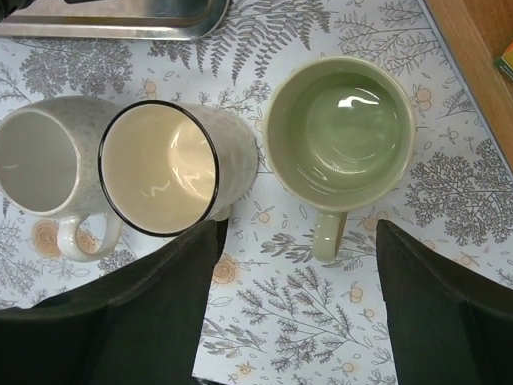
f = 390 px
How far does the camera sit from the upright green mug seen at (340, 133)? 0.302 m
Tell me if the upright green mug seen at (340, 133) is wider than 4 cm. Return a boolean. True
